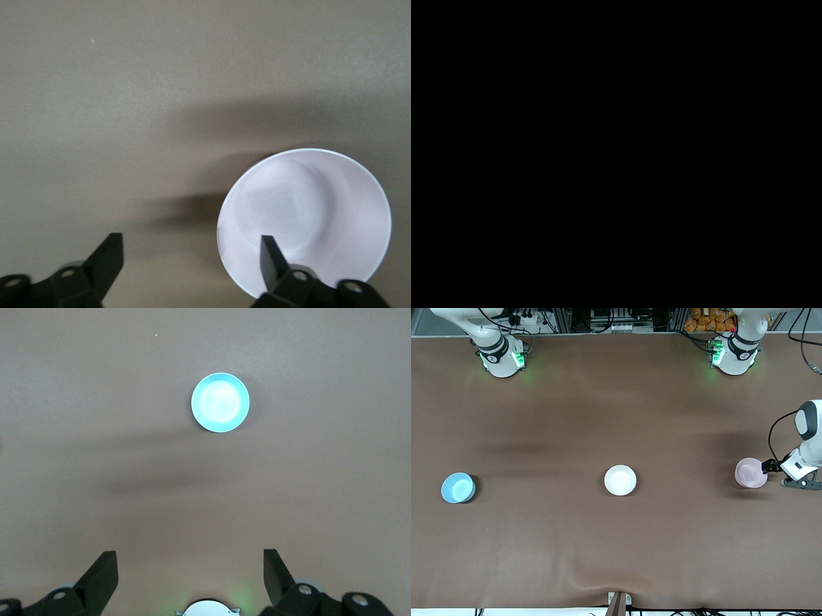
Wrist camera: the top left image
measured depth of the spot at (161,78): 0.199m
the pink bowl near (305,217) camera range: 0.212m
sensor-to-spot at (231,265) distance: 0.177m
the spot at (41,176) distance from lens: 0.214m
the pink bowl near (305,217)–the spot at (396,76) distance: 0.134m
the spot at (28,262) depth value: 0.228m
